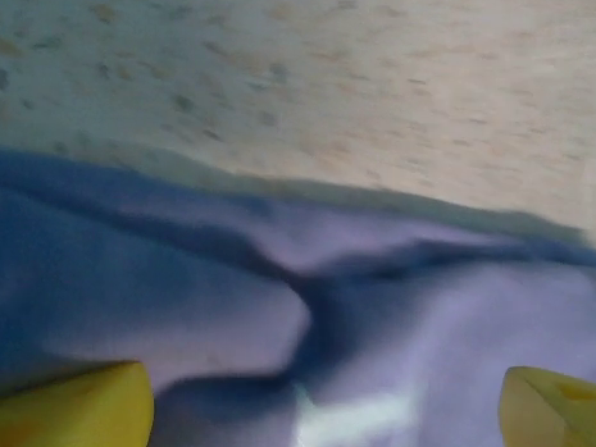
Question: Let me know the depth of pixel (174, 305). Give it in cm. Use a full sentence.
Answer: Looking through the camera, pixel (174, 305) is about 9.9 cm away.

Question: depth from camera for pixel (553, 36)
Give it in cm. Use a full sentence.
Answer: From where the picture was taken, pixel (553, 36) is about 19.9 cm away.

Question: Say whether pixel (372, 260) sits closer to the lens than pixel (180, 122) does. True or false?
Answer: False

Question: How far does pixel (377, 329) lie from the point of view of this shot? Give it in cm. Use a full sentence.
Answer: Measured from the camera, pixel (377, 329) is 12.7 cm away.

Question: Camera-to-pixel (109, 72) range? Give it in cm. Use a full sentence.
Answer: The photo places pixel (109, 72) at a depth of 9.8 cm.

